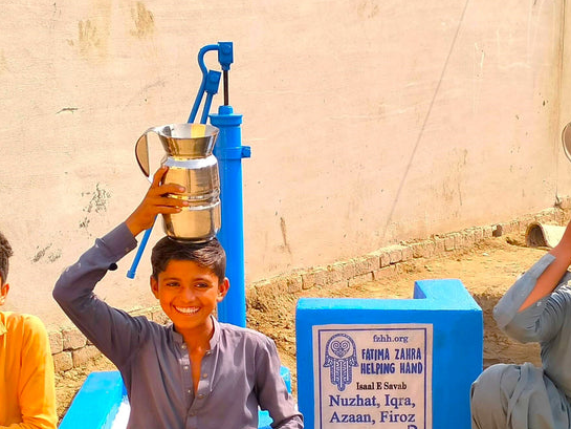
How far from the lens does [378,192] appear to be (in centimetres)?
704

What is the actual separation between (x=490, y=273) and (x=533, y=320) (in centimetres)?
457

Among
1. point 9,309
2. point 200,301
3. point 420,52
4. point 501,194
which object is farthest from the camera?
point 501,194

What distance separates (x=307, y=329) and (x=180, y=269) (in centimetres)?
66

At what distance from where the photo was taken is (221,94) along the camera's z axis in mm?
5698

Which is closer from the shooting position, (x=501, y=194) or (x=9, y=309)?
(x=9, y=309)

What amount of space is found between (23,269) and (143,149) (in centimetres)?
225

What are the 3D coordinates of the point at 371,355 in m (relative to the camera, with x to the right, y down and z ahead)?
(0.30, 0.48, 3.14)

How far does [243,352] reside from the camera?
2730 millimetres

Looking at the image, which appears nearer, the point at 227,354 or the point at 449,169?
the point at 227,354

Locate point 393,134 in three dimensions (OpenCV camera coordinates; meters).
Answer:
(0.83, -0.61, 7.08)

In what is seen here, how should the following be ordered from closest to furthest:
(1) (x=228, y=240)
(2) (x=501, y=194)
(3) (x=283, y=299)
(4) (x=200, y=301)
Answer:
(4) (x=200, y=301) → (1) (x=228, y=240) → (3) (x=283, y=299) → (2) (x=501, y=194)

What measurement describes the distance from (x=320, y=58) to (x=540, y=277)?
381cm

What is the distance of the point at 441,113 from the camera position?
7.55m

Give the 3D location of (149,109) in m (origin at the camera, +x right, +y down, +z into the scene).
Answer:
(-0.75, -0.58, 5.17)

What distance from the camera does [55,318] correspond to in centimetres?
475

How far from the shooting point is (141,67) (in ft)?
16.7

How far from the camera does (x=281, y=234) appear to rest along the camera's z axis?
615cm

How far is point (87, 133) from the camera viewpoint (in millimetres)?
4867

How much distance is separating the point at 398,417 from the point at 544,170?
21.2 ft

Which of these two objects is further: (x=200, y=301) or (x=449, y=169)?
(x=449, y=169)

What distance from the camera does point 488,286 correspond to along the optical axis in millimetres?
6782

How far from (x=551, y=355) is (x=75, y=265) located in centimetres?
151
